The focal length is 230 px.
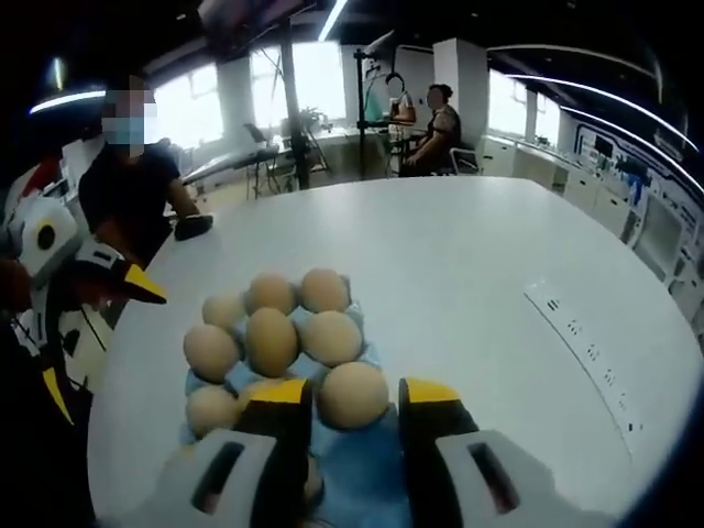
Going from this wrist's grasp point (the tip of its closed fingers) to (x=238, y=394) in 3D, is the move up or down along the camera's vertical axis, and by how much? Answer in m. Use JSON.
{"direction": "down", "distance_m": 0.022}

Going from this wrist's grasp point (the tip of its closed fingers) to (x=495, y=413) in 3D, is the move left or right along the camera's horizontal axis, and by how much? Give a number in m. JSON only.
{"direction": "right", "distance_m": 0.098}

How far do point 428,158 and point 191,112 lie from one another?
412.2 centimetres

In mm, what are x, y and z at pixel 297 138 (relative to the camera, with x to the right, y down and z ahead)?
(-180, -419, 620)

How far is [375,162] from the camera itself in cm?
180.8

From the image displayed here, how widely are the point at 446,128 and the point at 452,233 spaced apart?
5.720 feet

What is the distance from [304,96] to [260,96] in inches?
30.76

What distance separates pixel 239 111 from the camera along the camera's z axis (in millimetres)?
2948

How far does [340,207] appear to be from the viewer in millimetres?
435

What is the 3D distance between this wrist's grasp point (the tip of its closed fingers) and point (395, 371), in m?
0.057

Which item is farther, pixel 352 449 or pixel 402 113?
pixel 402 113

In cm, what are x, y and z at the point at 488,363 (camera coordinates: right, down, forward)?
(11.8, 8.0, 16.8)

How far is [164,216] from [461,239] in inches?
33.21

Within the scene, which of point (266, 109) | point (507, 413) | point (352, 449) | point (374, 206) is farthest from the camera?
point (266, 109)

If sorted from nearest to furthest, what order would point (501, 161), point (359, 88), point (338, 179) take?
point (359, 88) → point (338, 179) → point (501, 161)

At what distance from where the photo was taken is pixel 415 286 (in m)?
0.252

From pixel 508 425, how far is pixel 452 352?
85 mm

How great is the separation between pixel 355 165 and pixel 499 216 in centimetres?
164.8

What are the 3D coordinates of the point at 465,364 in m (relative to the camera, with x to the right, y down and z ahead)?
(0.095, 0.079, 0.171)

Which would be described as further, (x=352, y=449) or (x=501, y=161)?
(x=501, y=161)

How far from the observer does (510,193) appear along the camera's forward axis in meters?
0.520

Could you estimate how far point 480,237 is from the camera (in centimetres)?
33.2

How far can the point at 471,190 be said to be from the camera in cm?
51.2

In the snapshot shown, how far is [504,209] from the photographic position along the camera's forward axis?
1.392ft

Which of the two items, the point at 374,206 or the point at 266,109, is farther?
the point at 266,109

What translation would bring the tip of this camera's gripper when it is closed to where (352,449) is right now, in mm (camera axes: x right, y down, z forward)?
(-13, 43, -26)

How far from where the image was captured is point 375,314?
0.739 feet
